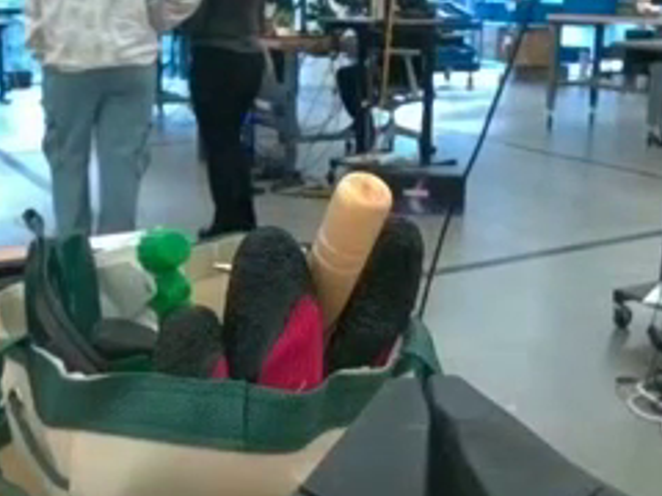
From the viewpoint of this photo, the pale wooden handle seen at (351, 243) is 27 cm away.
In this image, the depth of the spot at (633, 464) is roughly 222 cm.
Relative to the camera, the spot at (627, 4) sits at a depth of 542 cm.
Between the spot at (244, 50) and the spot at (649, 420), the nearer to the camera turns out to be the spot at (649, 420).
